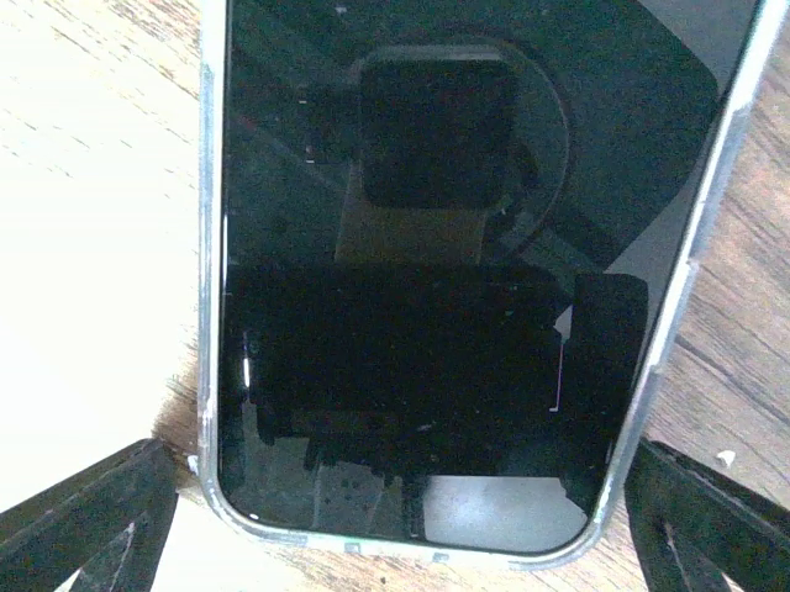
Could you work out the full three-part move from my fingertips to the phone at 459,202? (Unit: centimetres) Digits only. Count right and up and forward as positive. [0.8, 5.4, -0.2]
